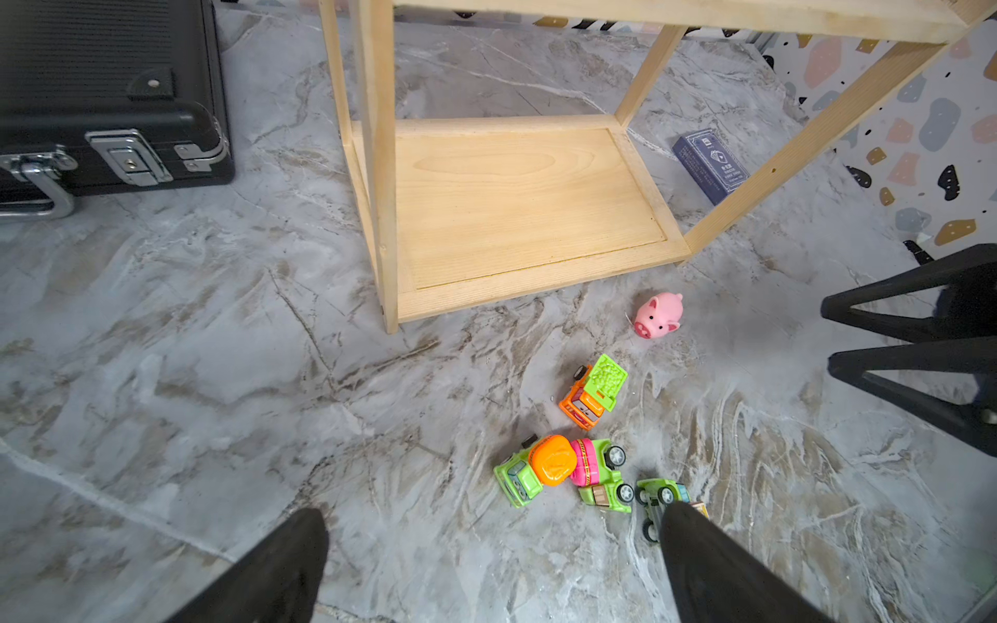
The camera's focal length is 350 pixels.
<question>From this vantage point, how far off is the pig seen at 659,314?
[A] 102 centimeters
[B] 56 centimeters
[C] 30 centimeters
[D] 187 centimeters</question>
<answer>C</answer>
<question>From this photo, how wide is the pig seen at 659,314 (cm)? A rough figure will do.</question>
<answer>4 centimeters</answer>
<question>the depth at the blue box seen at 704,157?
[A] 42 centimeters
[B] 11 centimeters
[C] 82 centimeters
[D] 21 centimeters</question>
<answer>A</answer>
